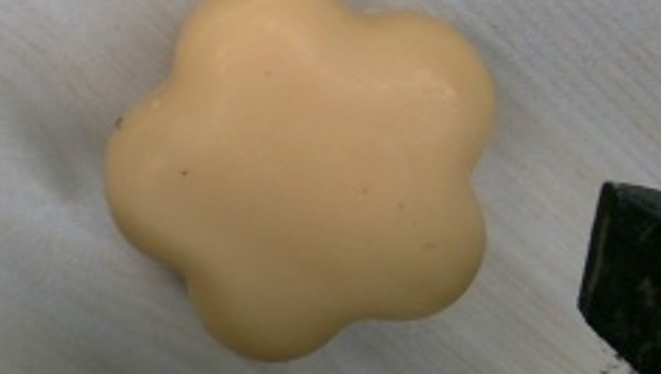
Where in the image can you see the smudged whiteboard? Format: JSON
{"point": null}
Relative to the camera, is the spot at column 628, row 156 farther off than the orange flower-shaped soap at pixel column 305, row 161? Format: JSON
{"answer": true}
